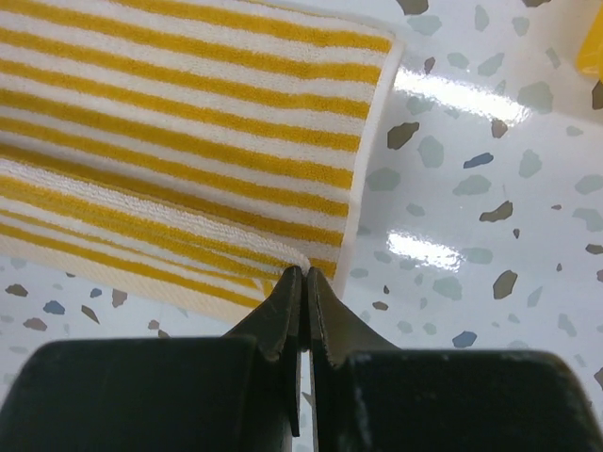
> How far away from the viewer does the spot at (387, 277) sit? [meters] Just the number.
0.240
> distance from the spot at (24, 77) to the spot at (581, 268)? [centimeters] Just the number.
35.3
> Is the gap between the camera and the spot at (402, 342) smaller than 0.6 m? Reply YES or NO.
YES
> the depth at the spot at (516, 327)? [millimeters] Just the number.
238
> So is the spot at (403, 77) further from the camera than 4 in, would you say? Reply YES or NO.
YES
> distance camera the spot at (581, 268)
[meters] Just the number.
0.220
